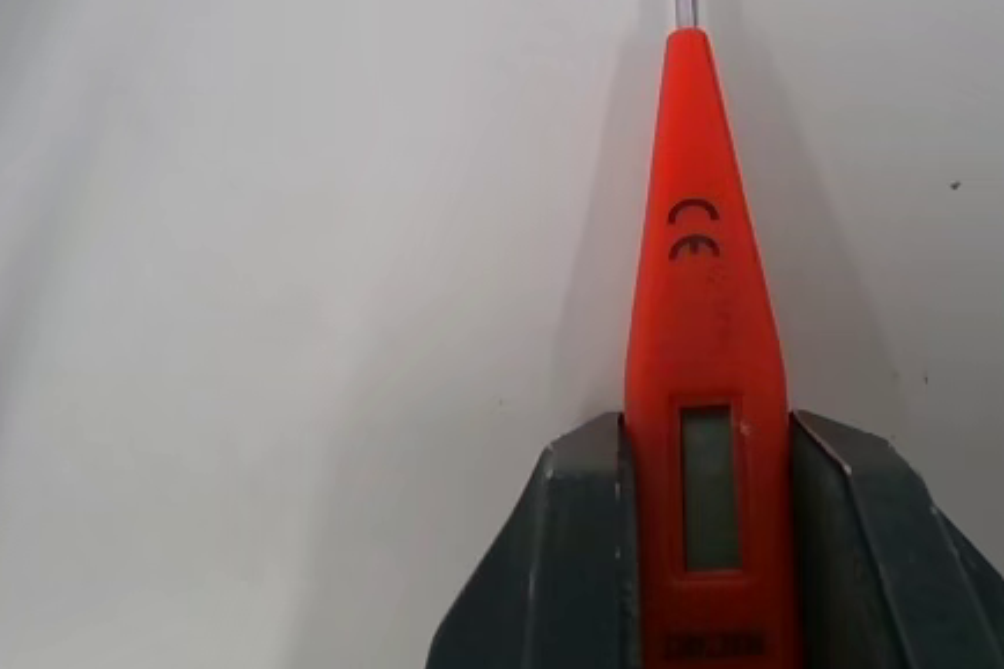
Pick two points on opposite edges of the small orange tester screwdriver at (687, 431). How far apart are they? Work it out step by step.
Real size ≈ 1.5 cm
Opposite edges: (628, 433), (787, 428)
Size in the image = sqrt((787 - 628)^2 + (433 - 428)^2) = 159 px
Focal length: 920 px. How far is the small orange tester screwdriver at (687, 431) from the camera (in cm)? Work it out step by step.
Depth = focal length * real size / size in the image = 920 * 1.5 / 159 = 8.7 cm
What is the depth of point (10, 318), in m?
0.109
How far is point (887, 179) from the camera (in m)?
0.108
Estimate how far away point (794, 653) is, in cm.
8.3
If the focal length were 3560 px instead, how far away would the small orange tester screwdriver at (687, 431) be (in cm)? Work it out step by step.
Depth = focal length * real size / size in the image = 3560 * 1.5 / 159 = 33.6 cm
